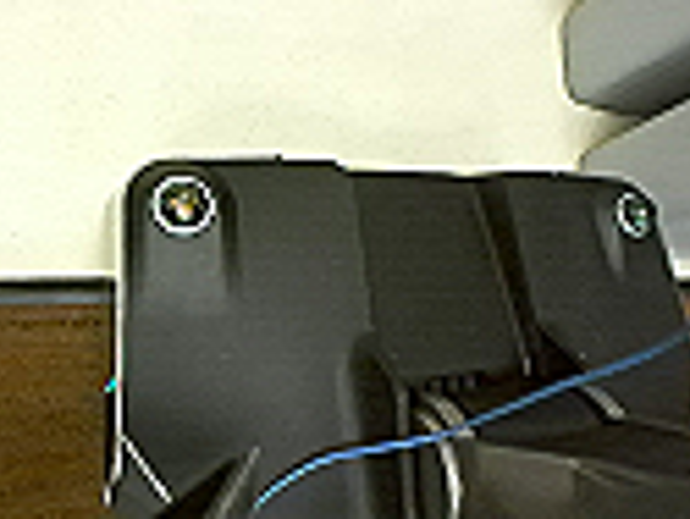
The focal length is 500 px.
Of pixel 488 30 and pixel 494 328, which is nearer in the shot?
pixel 494 328

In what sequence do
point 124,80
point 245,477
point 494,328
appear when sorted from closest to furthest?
point 245,477 → point 494,328 → point 124,80

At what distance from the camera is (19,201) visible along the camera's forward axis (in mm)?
654

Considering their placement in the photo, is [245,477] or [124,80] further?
[124,80]

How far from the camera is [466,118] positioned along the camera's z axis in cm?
93.9

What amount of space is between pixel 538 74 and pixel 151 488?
0.990 meters

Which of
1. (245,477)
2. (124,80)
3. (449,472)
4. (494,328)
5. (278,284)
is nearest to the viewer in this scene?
(245,477)

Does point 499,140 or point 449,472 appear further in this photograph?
point 499,140

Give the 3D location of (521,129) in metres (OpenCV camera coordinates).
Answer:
(0.339, -0.250, 0.979)

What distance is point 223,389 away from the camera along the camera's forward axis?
16.46 inches

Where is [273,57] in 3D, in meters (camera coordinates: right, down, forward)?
(-0.118, -0.332, 0.820)

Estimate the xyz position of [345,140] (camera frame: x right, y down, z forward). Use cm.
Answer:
(-0.1, -19.9, 84.3)

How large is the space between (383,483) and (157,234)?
0.284 m

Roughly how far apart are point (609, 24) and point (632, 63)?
88mm

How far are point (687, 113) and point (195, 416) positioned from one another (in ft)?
2.793

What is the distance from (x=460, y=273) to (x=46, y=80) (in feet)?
2.044

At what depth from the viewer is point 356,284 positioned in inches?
18.91

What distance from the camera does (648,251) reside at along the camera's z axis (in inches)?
24.90

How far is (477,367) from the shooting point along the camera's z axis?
52.6 centimetres

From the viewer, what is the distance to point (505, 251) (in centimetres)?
57.8

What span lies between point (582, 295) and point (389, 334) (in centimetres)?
23.5

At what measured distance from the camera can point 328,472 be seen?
0.413 m

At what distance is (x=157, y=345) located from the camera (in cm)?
41.4
